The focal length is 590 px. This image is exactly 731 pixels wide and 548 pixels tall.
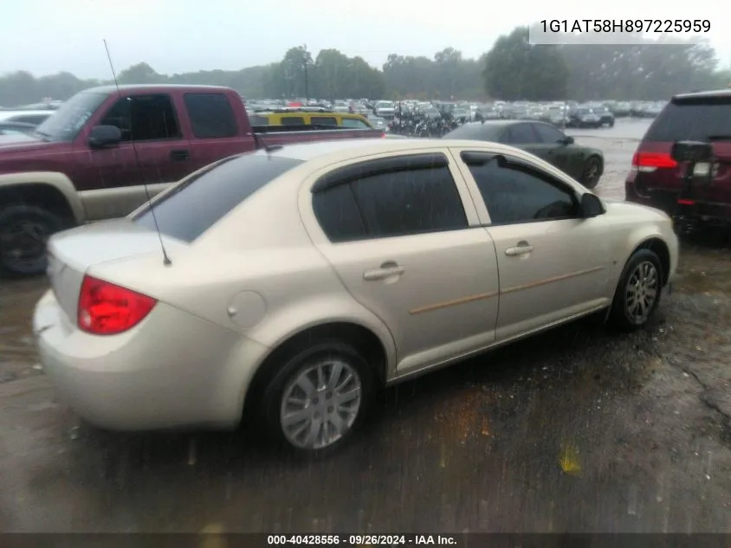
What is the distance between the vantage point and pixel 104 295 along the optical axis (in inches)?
96.1

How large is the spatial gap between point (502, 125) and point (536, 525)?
925cm

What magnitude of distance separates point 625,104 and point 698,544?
6151 centimetres

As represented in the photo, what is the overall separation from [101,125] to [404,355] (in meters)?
4.47

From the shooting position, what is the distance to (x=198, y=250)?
2.58 m

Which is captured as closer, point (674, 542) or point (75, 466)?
point (674, 542)

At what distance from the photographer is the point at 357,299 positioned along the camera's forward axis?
2.84 metres

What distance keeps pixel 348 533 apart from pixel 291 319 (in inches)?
36.9

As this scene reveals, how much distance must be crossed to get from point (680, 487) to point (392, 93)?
1384 inches

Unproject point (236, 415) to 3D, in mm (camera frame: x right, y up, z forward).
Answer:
(-576, -631, 2639)

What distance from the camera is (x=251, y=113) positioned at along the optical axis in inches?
467

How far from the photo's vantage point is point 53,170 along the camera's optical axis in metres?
5.68

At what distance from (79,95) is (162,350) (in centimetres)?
528

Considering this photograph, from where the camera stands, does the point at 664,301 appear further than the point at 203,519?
Yes

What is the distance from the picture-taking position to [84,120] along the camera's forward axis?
601cm

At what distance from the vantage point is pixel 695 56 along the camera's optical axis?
201ft

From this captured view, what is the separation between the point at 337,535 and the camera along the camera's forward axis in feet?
8.15

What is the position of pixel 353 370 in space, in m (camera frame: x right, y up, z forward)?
(-0.06, -0.48, 2.92)

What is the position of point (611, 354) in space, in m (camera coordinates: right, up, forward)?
(1.72, -0.56, 4.15)

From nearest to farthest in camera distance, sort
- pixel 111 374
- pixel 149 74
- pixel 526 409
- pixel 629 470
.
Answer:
pixel 111 374 → pixel 629 470 → pixel 526 409 → pixel 149 74

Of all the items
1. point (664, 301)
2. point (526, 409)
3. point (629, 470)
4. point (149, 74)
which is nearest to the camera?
point (629, 470)

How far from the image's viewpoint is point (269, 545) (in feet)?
8.02

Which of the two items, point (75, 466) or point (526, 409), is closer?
point (75, 466)
